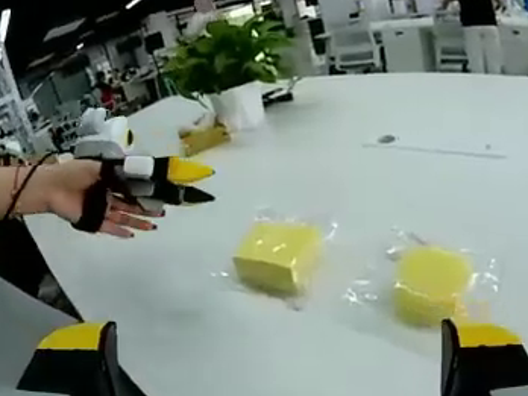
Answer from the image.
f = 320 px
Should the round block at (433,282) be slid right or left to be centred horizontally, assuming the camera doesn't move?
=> left
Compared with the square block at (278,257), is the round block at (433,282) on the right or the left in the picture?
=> right
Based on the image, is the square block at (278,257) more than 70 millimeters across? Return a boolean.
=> true
